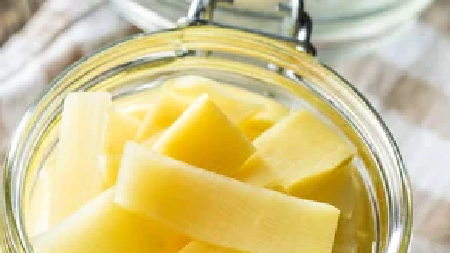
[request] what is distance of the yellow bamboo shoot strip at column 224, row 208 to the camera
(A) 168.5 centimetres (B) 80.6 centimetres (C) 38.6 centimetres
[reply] (C)
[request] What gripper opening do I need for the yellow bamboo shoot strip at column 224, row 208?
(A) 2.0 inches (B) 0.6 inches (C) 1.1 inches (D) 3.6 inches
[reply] (B)
